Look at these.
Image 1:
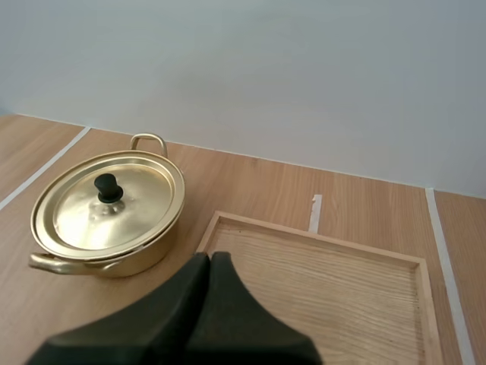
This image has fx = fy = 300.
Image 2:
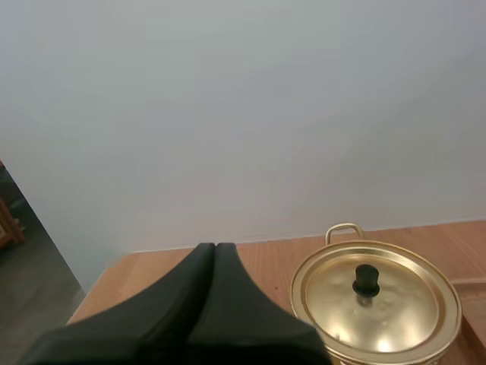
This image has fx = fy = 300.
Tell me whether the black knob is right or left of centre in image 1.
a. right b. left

b

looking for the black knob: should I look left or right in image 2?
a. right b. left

a

